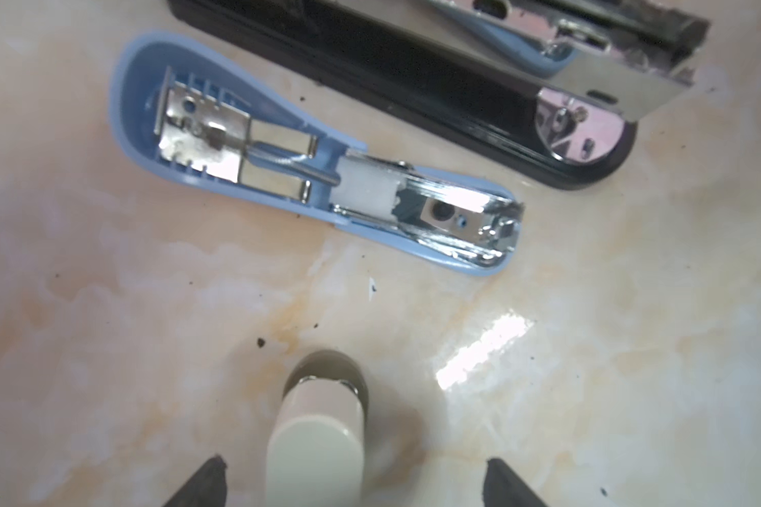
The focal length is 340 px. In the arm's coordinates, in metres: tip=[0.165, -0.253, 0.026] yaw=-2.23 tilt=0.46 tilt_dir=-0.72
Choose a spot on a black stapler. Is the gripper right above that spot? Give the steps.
Black stapler: at (529, 67)
Where the gripper would land: (348, 480)
Error right in the image: about 0.046 m
Error up in the image: about 0.102 m
Image right, in the arm's axes = (cos(yaw), sin(yaw)) = (cos(-2.23), sin(-2.23)) = (-0.612, -0.790)
Image up, in the arm's axes = (-sin(yaw), cos(yaw)) = (0.790, -0.612)
Move = error right * image right + error up * image up = 0.046 * (-0.612, -0.790) + 0.102 * (0.790, -0.612) = (0.052, -0.099) m
New position = tip + move = (0.165, -0.253) + (0.052, -0.099) = (0.217, -0.352) m
Distance to move = sqrt(0.052^2 + (-0.099)^2) = 0.112 m
Lined up (within 0.02 m)? 0.112 >= 0.02, so no
